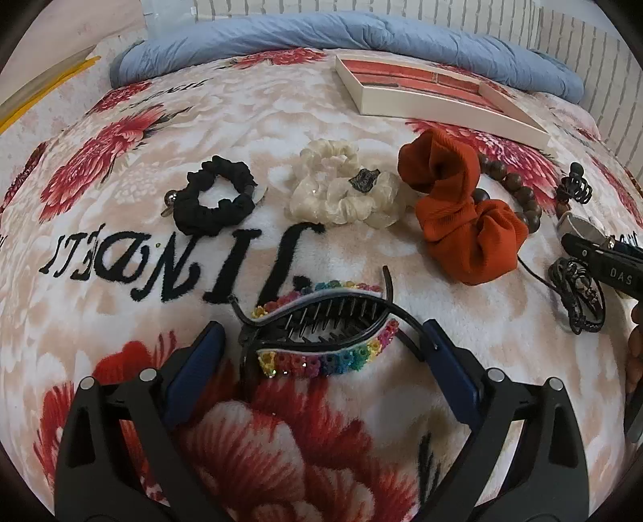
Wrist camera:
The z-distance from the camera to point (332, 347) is 3.4 in.
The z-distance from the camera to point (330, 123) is 8.8 in.
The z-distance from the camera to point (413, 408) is 3.4 in.
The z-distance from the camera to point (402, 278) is 5.0 in.
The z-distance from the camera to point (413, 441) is 3.1 in.
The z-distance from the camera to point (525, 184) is 7.6 in.
